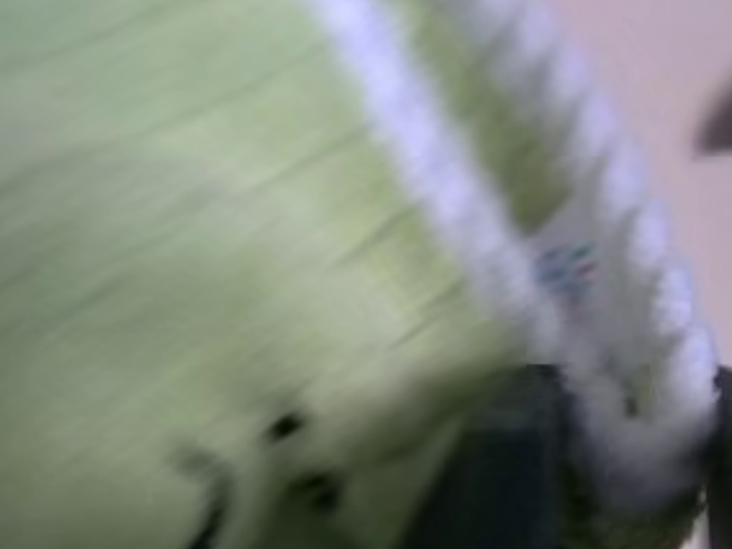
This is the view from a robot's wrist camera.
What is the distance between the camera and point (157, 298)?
0.128 m.

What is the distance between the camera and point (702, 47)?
0.256 m.

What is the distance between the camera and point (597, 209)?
0.123 m.

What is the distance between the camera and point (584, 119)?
0.130 m.

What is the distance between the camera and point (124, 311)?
0.127 m.

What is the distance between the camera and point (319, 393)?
0.124 m.

